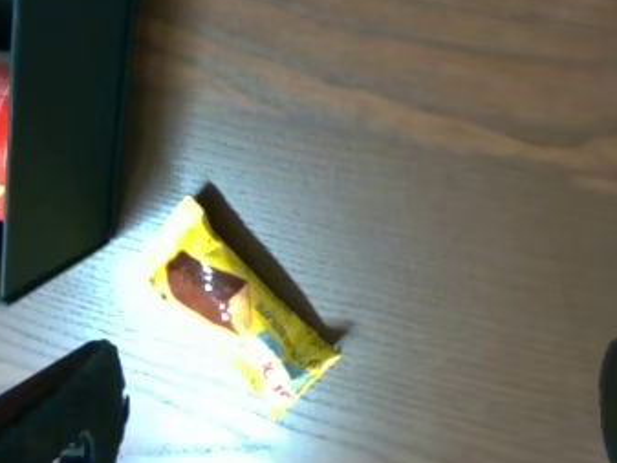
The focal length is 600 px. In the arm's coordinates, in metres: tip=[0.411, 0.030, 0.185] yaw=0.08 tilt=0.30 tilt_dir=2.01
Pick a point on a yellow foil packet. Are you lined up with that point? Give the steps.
Yellow foil packet: at (226, 302)
Going straight down, the gripper lands at: (399, 180)
Gap right in the image ≈ -0.082 m
Gap up in the image ≈ -0.060 m
Image right, in the arm's axes = (cos(yaw), sin(yaw)) = (cos(0.08), sin(0.08)) = (0.997, 0.080)
Image up, in the arm's axes = (-sin(yaw), cos(yaw)) = (-0.080, 0.997)
Move = gap right × image right + gap up × image up = -0.082 × (0.997, 0.080) + (-0.060) × (-0.080, 0.997) = (-0.077, -0.066) m
Target = tip + move = (0.411, 0.030) + (-0.077, -0.066) = (0.334, -0.036) m
Length of the move = √((-0.077)² + (-0.066)²) = 0.101 m
Lined up (within 0.02 m)? 0.101 ≥ 0.02, so no
